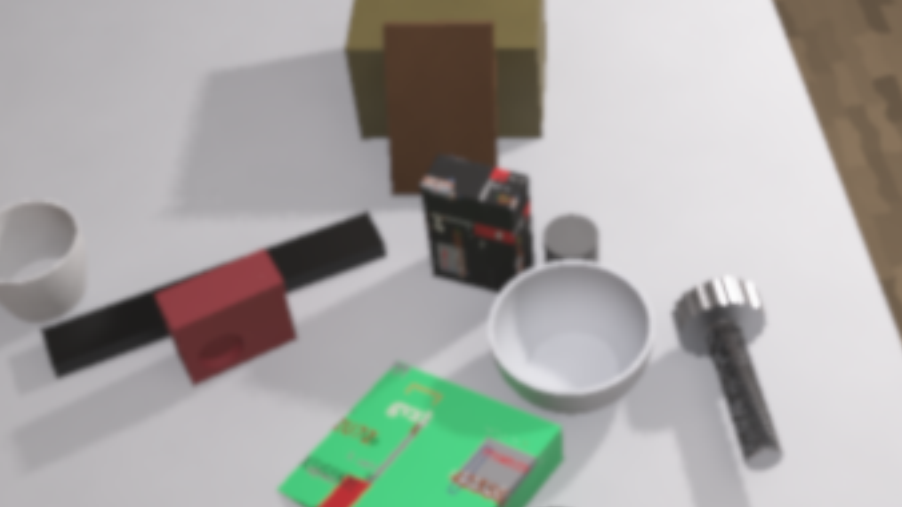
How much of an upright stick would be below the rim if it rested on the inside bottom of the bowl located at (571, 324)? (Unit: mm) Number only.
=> 39
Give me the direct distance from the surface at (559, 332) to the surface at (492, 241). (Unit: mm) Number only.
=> 62
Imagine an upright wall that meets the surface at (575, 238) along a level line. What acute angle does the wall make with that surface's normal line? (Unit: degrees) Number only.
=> 1
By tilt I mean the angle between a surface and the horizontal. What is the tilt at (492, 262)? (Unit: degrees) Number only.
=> 90
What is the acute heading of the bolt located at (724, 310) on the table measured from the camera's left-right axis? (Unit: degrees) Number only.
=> 82
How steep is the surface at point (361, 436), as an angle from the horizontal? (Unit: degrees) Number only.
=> 16
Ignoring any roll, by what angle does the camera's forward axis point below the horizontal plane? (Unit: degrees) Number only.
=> 50
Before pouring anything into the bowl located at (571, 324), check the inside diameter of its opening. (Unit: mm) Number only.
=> 81
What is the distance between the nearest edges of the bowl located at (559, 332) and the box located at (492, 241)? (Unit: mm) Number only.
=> 14
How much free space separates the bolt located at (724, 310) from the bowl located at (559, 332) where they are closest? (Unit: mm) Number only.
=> 13
